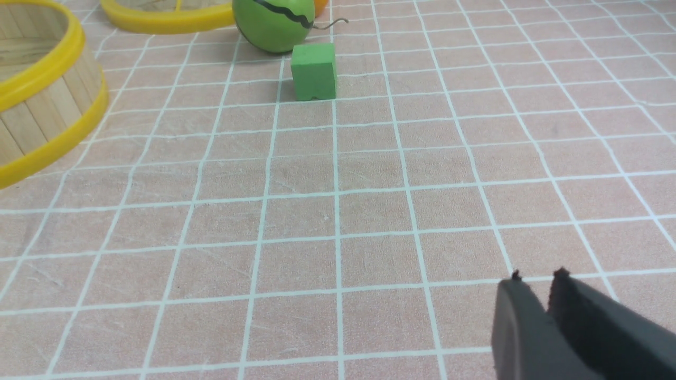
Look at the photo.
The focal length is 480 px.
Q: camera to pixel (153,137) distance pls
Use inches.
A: The camera is 14.8 inches from pixel (153,137).
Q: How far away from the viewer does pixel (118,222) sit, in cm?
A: Depth: 30.9 centimetres.
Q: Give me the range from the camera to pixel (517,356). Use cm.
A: That's 8.3 centimetres.
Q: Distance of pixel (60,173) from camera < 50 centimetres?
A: Yes.
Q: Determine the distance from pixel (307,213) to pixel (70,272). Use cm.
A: Approximately 14.2 centimetres.
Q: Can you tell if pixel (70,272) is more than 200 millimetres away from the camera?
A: Yes.
